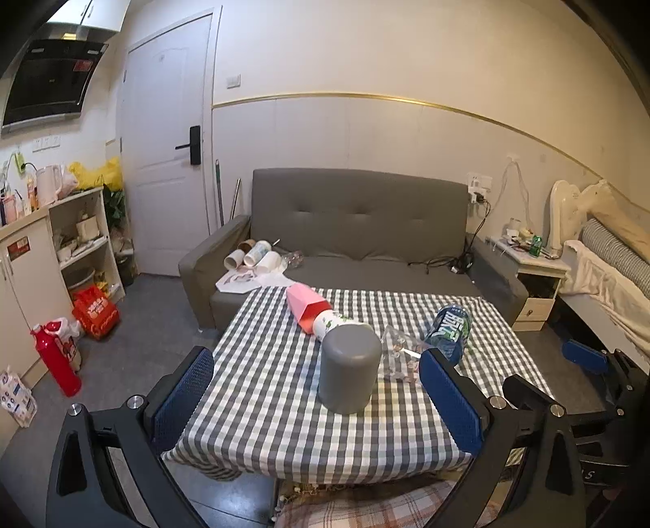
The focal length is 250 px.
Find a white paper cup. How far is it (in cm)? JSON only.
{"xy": [233, 261], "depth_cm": 109.6}
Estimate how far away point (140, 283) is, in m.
1.587
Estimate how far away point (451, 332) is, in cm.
32.1
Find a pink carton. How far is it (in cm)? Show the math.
Pixel: (305, 303)
Edge pixels: (294, 317), (314, 291)
Span in the image = √((314 − 294)² + (317 − 291)²) = 33 px
Actual span ≈ 5.4 cm
Depth = focal length × actual span / span in the image = 250 × 5.4 / 33 = 40.9 cm
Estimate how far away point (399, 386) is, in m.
0.316
